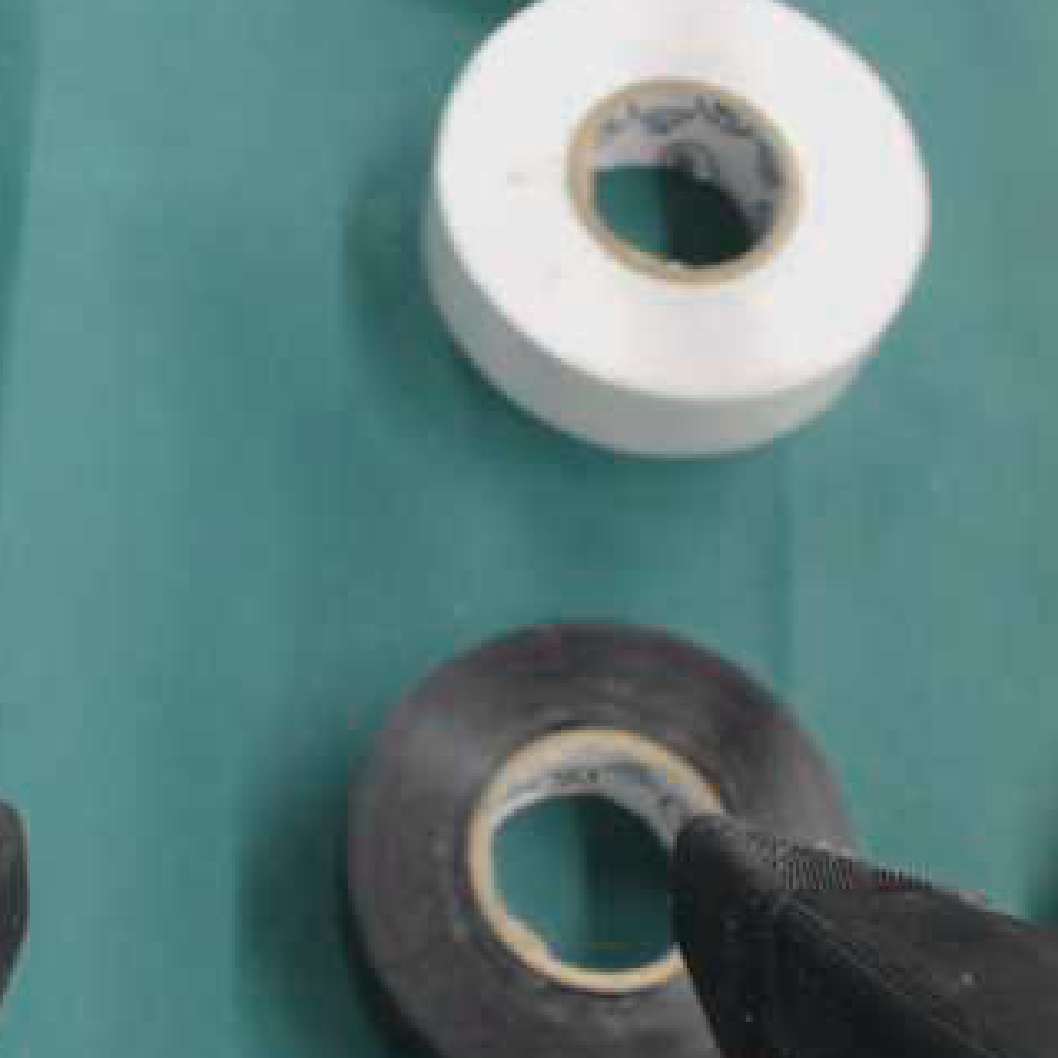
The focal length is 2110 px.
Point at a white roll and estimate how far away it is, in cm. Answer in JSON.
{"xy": [648, 353], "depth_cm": 30.9}
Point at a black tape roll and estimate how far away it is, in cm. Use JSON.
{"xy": [638, 718], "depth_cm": 29.0}
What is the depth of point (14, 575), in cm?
30.7
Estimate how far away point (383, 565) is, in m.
0.314
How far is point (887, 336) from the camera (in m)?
0.335
